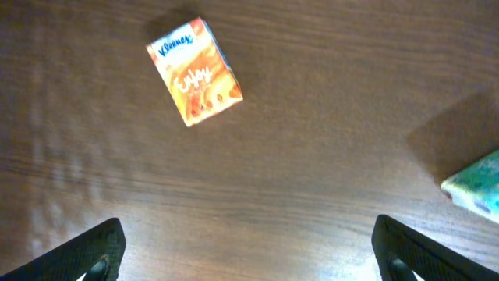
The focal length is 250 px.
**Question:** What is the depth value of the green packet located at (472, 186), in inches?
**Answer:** approx. 8.0 inches

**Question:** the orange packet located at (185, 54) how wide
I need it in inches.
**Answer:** approx. 2.1 inches

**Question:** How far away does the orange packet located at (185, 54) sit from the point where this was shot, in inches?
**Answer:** approx. 8.1 inches

